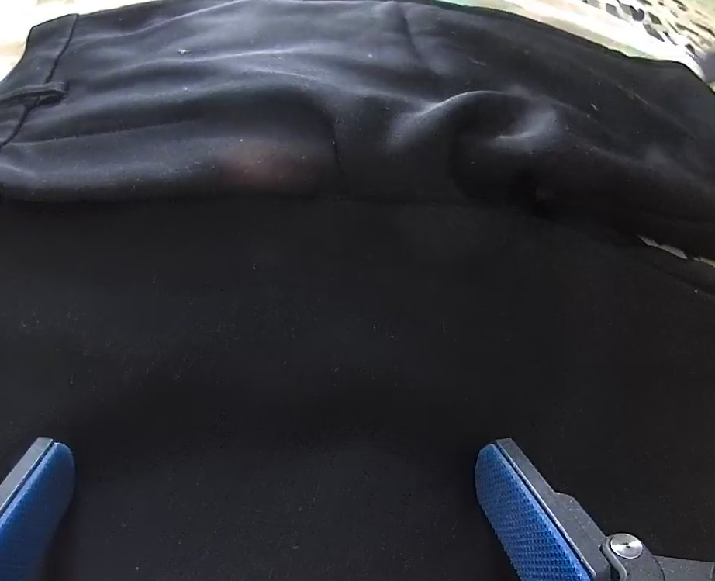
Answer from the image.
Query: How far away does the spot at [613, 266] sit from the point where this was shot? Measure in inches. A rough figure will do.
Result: 6 in
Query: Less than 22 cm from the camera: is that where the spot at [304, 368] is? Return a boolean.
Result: True
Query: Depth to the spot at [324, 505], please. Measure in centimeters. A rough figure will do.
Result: 10 cm
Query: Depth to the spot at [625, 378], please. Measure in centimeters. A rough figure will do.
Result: 12 cm
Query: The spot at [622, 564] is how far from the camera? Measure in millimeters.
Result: 63 mm
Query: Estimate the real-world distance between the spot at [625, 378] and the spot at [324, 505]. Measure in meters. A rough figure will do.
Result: 0.09 m
